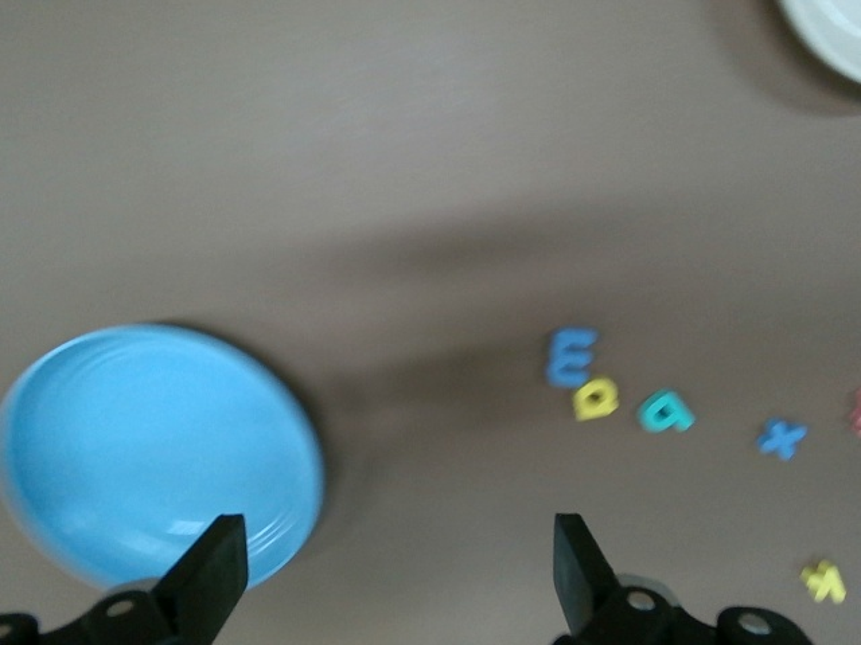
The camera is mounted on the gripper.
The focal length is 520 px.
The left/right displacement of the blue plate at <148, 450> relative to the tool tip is 17.9cm to the left.
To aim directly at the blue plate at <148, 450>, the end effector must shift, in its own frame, down.
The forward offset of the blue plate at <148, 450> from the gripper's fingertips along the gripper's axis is 17.5cm.
